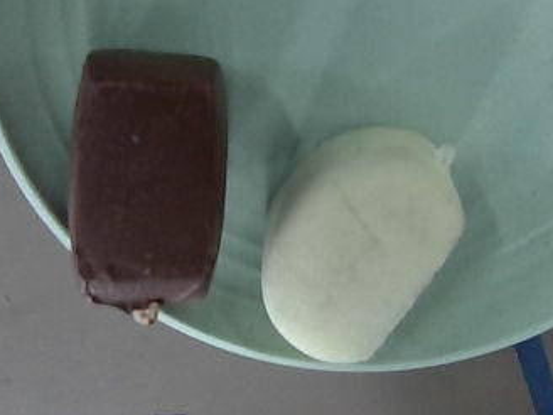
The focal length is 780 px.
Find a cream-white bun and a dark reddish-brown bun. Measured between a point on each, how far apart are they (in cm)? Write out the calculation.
Cream-white bun: at (361, 243), depth: about 19.8 cm
Dark reddish-brown bun: at (147, 179), depth: about 18.2 cm
Gap in the image plane: about 5.3 cm
Depth gap = 19.8 - 18.2 = 1.6 cm
Straight-line distance = sqrt(gap in the image plane^2 + depth gap^2) = sqrt(5.3^2 + 1.6^2) = 5.5 cm
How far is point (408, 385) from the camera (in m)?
0.276
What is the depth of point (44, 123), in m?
0.202
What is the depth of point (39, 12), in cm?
19.3
